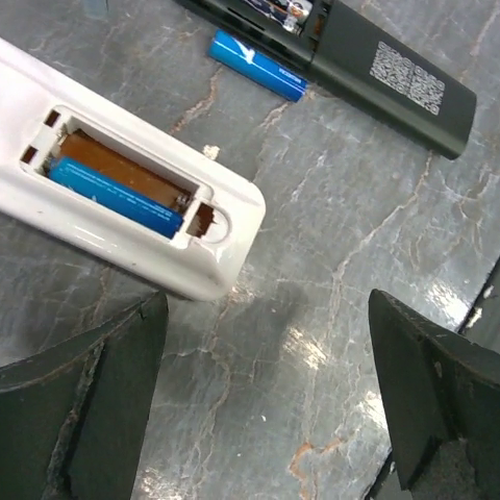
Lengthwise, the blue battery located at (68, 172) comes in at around 43 mm.
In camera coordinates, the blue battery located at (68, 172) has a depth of 127 mm.
